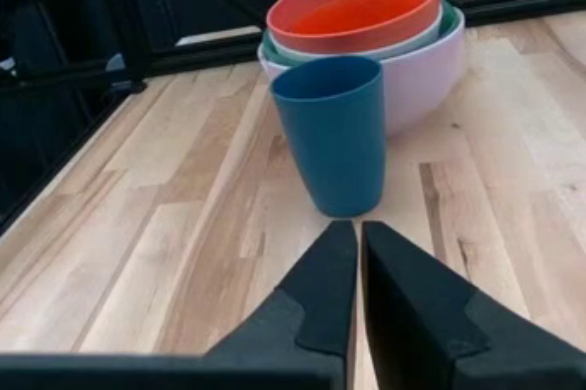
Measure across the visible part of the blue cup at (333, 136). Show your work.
Actual size ≈ 6.7 cm
Endpoints: (287, 138), (384, 135)
Apparent size = sqrt((384 - 287)^2 + (138 - 135)^2) = 97 px
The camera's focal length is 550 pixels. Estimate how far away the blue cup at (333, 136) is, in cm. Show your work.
Depth = focal length * actual size / apparent size = 550 * 6.7 / 97 = 38.0 cm
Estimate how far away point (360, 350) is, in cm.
29.7
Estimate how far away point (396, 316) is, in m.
0.078
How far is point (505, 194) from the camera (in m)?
0.393
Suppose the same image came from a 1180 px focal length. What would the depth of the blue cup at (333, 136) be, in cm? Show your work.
Depth = focal length * actual size / apparent size = 1180 * 6.7 / 97 = 81.5 cm
